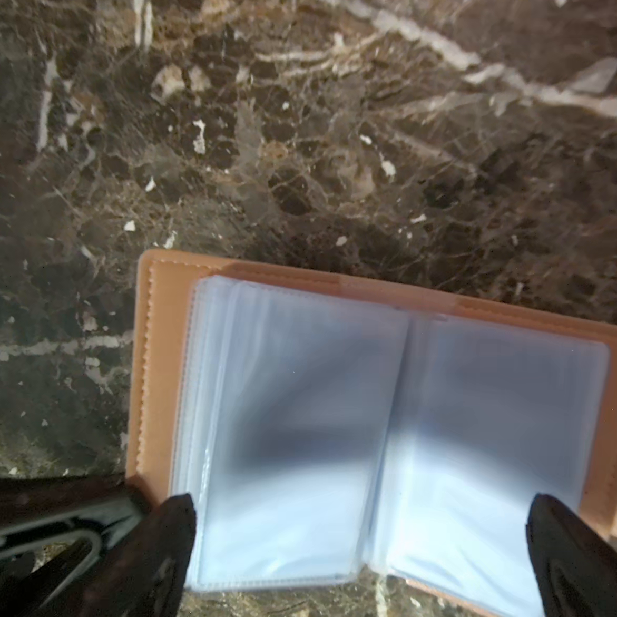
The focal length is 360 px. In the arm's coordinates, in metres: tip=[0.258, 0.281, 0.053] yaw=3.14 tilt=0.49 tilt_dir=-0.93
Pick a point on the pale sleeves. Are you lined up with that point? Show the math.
Pale sleeves: pixel (283, 422)
Going straight down, the gripper lands at: (378, 465)
Offset right in the picture ≈ -0.028 m
Offset up in the picture ≈ 0.016 m
Picture right, in the arm's axes = (cos(yaw), sin(yaw)) = (cos(3.14), sin(3.14)) = (-1.000, 0.002)
Picture up, in the arm's axes = (-sin(yaw), cos(yaw)) = (-0.002, -1.000)
Move = offset right * picture right + offset up * picture up = -0.028 * (-1.000, 0.002) + 0.016 * (-0.002, -1.000) = (0.028, -0.016) m
New position = tip + move = (0.258, 0.281) + (0.028, -0.016) = (0.286, 0.265) m
Length of the move = sqrt(0.028^2 + (-0.016)^2) = 0.032 m
Lined up (within 0.02 m)? 0.032 >= 0.02, so no
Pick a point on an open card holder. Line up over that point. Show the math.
Open card holder: pixel (486, 422)
Going straight down, the gripper lands at: (378, 465)
Offset right in the picture ≈ 0.034 m
Offset up in the picture ≈ 0.016 m
Picture right, in the arm's axes = (cos(yaw), sin(yaw)) = (cos(3.14), sin(3.14)) = (-1.000, 0.002)
Picture up, in the arm's axes = (-sin(yaw), cos(yaw)) = (-0.002, -1.000)
Move = offset right * picture right + offset up * picture up = 0.034 * (-1.000, 0.002) + 0.016 * (-0.002, -1.000) = (-0.034, -0.016) m
New position = tip + move = (0.258, 0.281) + (-0.034, -0.016) = (0.224, 0.265) m
Length of the move = sqrt((-0.034)^2 + (-0.016)^2) = 0.038 m
Lined up to begin with (within 0.02 m)? 0.038 >= 0.02, so no
